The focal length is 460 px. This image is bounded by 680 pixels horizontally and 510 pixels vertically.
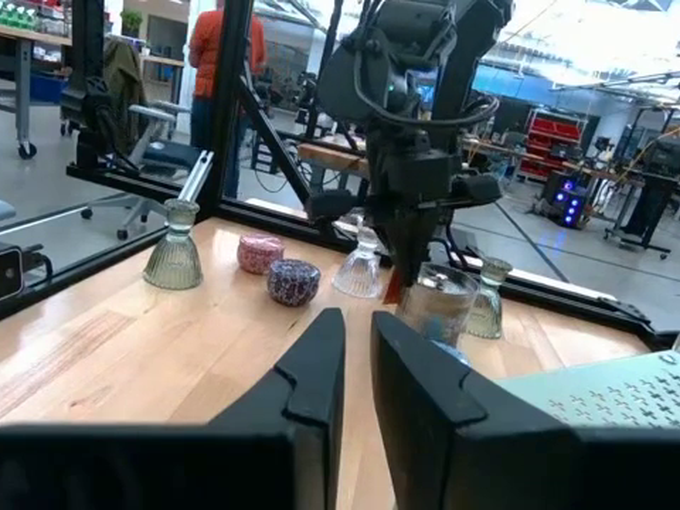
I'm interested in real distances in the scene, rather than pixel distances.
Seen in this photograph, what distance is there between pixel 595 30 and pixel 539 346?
194.48 inches

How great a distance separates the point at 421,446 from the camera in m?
0.073

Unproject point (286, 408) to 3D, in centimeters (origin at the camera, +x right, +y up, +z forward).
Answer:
(-0.7, -2.1, 6.2)

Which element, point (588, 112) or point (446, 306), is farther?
point (588, 112)

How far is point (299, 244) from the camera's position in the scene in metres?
0.760

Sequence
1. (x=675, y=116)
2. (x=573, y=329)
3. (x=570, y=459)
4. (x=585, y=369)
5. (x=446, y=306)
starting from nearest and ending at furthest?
(x=570, y=459)
(x=585, y=369)
(x=446, y=306)
(x=573, y=329)
(x=675, y=116)

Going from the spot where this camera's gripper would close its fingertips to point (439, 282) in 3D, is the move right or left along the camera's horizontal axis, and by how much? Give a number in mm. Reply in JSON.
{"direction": "right", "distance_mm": 96}

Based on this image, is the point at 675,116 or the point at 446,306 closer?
the point at 446,306

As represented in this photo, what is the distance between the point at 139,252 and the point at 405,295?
0.344m

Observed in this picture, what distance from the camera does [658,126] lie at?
4.587 meters

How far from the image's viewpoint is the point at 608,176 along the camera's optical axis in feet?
15.135

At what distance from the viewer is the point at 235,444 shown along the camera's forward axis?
0.114 ft

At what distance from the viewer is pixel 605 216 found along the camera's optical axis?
4.861 metres

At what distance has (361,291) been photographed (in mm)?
620

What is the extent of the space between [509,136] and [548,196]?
74.3cm

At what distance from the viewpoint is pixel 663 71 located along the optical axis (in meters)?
4.450

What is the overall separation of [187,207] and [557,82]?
16.326 feet

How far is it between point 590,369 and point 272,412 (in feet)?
0.774

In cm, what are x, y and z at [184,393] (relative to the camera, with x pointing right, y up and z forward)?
(-12.1, -10.8, 35.2)

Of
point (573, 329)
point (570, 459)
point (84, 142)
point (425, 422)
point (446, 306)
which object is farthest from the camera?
point (84, 142)

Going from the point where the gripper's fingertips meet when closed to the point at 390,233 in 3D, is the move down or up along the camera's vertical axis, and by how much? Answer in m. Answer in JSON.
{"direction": "up", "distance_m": 0.040}

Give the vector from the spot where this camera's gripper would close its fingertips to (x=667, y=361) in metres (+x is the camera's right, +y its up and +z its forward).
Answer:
(0.191, -0.046, 0.173)

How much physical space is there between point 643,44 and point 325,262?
508.2 centimetres

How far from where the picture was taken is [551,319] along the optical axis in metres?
0.702

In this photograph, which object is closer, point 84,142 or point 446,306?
point 446,306

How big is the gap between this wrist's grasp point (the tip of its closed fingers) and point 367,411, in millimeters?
301

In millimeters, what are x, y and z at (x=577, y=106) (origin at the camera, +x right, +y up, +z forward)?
(2349, 1469, 4653)
